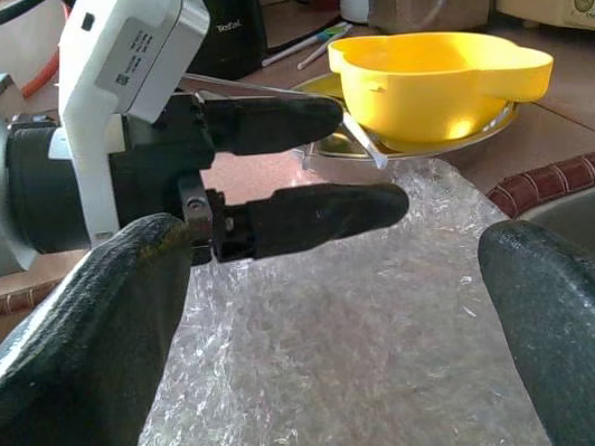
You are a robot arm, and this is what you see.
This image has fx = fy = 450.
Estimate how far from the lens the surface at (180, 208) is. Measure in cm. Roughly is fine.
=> In camera coordinates, the surface at (180, 208) has a depth of 16cm.
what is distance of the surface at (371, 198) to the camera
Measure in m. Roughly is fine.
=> The depth of the surface at (371, 198) is 0.17m.
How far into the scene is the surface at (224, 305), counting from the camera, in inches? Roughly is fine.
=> In this image, the depth of the surface at (224, 305) is roughly 7in.
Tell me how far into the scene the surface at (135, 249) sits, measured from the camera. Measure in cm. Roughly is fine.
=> Along the camera's viewing axis, the surface at (135, 249) is 8cm out.
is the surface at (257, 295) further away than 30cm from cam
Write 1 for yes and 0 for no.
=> 0
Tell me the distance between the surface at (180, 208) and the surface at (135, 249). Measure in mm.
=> The distance from the surface at (180, 208) to the surface at (135, 249) is 87mm.
